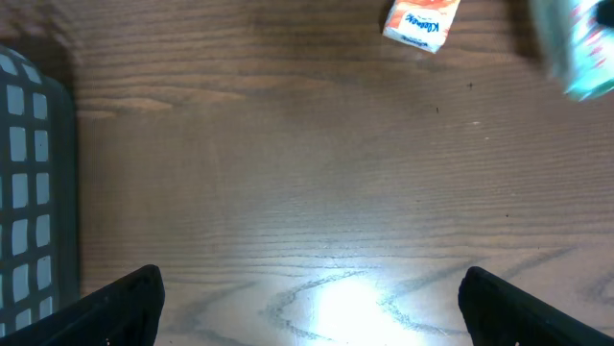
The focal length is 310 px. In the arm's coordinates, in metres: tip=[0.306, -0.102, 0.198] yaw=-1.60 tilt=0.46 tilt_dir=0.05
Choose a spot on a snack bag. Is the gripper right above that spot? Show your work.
Snack bag: at (418, 22)
Where the gripper would land: (316, 208)
Gap right in the image ≈ 0.086 m
Gap up in the image ≈ 0.166 m
Image right, in the arm's axes = (cos(yaw), sin(yaw)) = (cos(-1.60), sin(-1.60)) = (-0.029, -1.000)
Image up, in the arm's axes = (-sin(yaw), cos(yaw)) = (1.000, -0.029)
Move = gap right × image right + gap up × image up = 0.086 × (-0.029, -1.000) + 0.166 × (1.000, -0.029) = (0.164, -0.091) m
New position = tip + move = (0.306, -0.102) + (0.164, -0.091) = (0.470, -0.193) m
Distance to move = √(0.164² + (-0.091)²) = 0.188 m
Lined up (within 0.02 m)? 0.188 ≥ 0.02, so no
